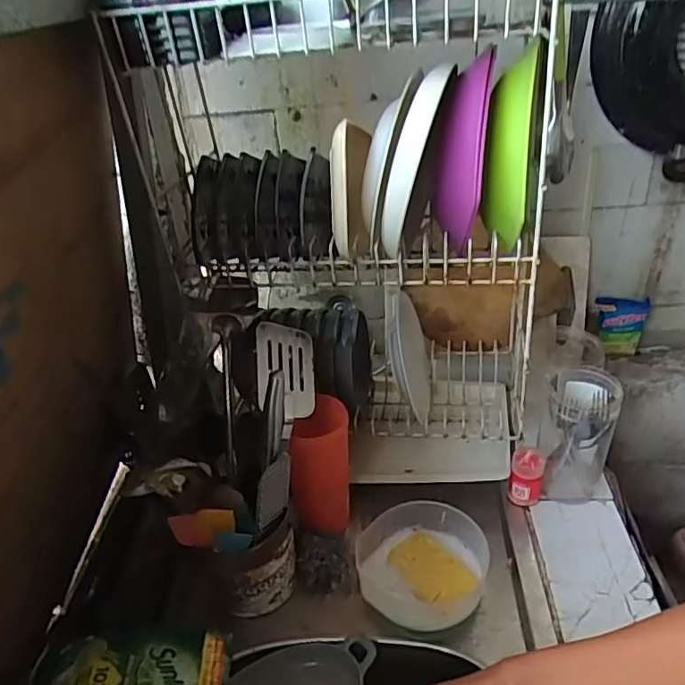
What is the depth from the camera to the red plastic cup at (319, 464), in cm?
73.2
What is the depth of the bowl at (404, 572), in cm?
68.3
